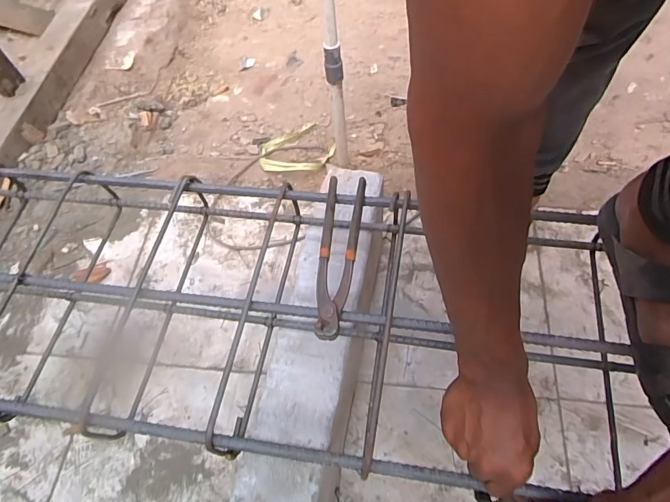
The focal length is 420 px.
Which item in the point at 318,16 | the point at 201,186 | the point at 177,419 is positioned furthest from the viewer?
the point at 318,16

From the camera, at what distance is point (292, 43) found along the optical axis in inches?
50.16

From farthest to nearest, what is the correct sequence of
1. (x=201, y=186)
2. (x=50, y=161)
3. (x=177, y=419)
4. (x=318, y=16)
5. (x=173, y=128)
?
(x=318, y=16) → (x=173, y=128) → (x=50, y=161) → (x=177, y=419) → (x=201, y=186)

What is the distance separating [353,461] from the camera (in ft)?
1.37

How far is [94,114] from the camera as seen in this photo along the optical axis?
3.591ft

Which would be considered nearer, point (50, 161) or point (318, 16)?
point (50, 161)

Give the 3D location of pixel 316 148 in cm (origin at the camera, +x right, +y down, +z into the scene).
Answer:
(-4.6, -25.8, 106.2)

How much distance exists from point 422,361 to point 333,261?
26.2 cm

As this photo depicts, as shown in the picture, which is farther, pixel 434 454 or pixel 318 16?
pixel 318 16

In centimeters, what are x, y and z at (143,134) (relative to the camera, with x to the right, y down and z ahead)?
(-50.3, -30.6, 111.4)

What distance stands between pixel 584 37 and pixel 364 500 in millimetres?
671

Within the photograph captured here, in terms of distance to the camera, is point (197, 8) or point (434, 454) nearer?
point (434, 454)

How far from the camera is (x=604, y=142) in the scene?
3.163ft

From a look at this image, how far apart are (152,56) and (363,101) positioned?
0.61 meters

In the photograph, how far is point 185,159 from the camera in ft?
3.51

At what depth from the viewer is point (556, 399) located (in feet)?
2.17

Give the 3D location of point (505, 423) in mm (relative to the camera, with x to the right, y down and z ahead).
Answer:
(142, 144, 350)

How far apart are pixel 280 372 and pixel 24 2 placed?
157.5 centimetres

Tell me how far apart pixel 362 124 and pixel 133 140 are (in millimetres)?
586

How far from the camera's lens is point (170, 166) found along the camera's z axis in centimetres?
102.3

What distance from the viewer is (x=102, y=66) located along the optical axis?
46.84 inches

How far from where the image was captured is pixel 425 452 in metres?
0.64

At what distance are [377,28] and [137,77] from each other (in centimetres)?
69.9
